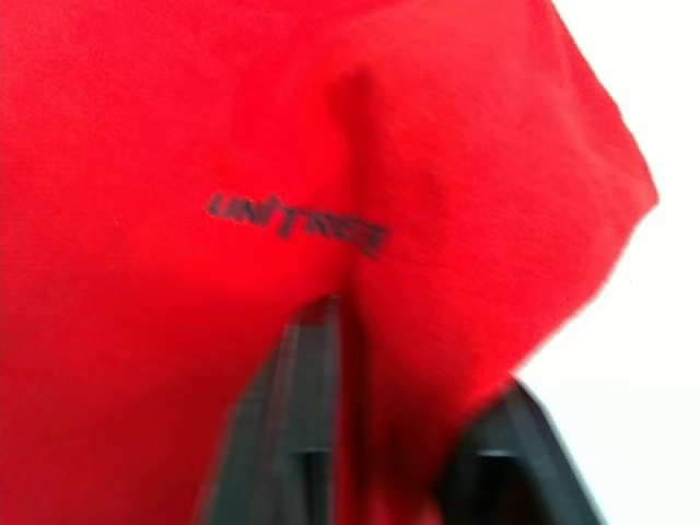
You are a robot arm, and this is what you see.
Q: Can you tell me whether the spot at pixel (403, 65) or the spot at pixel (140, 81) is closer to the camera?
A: the spot at pixel (403, 65)
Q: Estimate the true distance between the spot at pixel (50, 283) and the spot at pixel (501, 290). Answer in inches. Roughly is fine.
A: 4 inches
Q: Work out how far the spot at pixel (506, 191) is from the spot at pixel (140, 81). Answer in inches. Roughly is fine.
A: 4 inches
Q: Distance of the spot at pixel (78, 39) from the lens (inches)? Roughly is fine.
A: 4 inches
